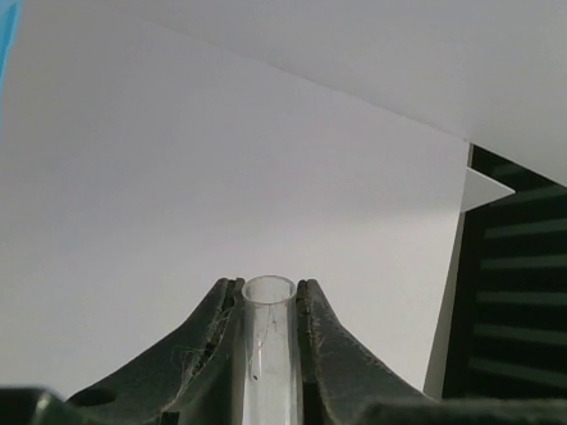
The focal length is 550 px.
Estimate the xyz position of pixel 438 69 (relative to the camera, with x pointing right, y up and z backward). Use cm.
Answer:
(22.8, 21.0, -79.6)

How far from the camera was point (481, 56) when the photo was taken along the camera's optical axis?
0.742m

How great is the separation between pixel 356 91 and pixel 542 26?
33.3 cm

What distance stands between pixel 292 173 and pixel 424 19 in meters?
0.315

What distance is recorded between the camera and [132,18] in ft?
2.695

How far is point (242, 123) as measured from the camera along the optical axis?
34.09 inches

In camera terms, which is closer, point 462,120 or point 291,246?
point 291,246

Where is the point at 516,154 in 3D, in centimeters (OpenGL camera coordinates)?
(43.7, 10.9, -101.4)

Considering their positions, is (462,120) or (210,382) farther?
(462,120)

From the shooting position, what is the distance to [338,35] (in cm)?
76.7

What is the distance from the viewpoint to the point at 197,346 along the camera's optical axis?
3.77 inches

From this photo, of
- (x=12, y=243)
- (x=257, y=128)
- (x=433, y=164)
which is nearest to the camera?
(x=12, y=243)

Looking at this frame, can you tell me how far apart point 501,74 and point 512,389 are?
172.3cm

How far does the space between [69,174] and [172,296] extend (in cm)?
21.8

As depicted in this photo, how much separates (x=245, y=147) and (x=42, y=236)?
0.316 meters

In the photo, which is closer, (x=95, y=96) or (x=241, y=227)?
(x=95, y=96)

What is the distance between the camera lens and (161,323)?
77.2 centimetres

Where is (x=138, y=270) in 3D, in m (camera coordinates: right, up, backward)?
(-0.200, -0.080, -0.771)

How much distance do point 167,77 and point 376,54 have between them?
0.315 meters

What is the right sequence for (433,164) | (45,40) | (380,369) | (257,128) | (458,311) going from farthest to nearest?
(458,311), (433,164), (257,128), (45,40), (380,369)

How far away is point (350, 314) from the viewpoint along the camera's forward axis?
0.893 metres

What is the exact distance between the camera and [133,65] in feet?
2.664

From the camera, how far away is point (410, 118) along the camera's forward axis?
0.975 meters
